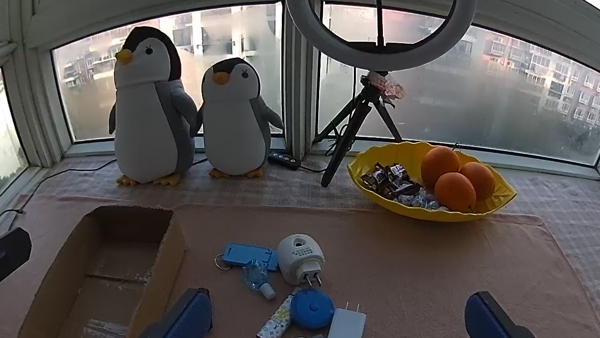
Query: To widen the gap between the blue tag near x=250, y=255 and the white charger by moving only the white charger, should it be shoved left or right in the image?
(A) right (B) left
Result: A
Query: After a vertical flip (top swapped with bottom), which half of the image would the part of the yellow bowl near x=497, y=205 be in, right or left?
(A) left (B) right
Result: B
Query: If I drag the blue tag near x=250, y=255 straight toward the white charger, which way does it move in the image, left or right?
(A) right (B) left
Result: A
